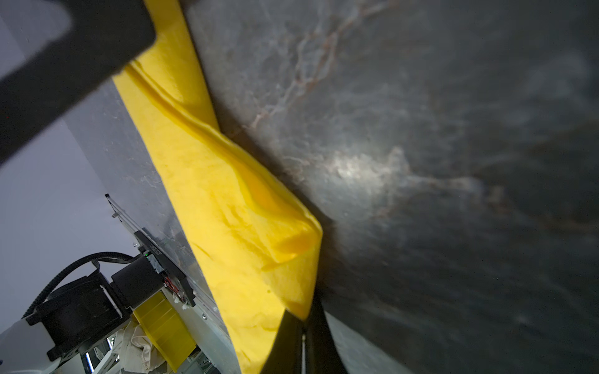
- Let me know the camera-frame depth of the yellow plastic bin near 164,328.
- 626 mm
